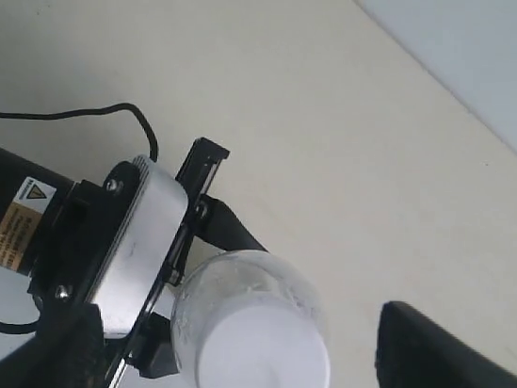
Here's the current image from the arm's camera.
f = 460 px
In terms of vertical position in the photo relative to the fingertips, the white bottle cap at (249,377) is further down.
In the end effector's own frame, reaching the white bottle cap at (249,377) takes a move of 2 mm right, 22 mm down and 11 mm forward.
